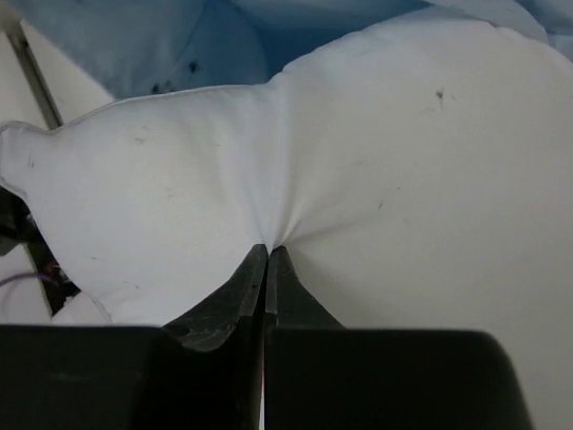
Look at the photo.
point [237, 291] distance from viewpoint:
3.9 inches.
Distance (point [91, 136], point [161, 142]):
1.3 inches.
dist point [39, 179] to point [237, 291]:
5.0 inches.
point [297, 189] depth estimate:
5.7 inches.
